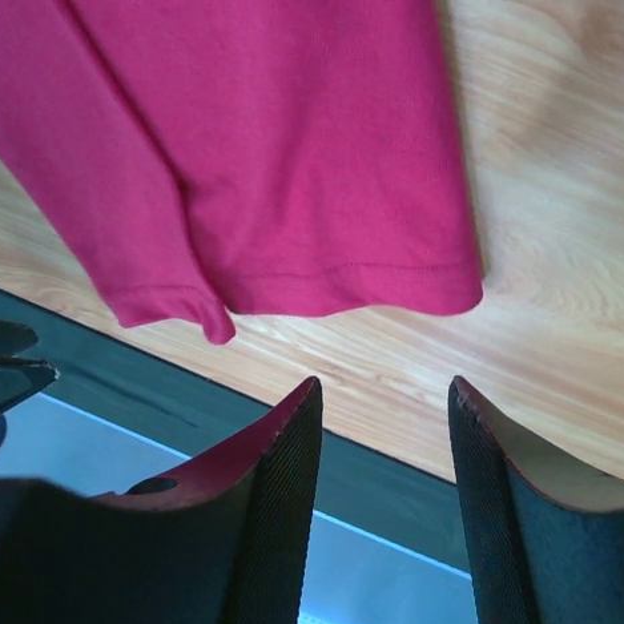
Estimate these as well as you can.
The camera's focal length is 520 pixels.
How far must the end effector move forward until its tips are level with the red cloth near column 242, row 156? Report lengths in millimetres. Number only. 92
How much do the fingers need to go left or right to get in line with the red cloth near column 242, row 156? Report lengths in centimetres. left 5.5
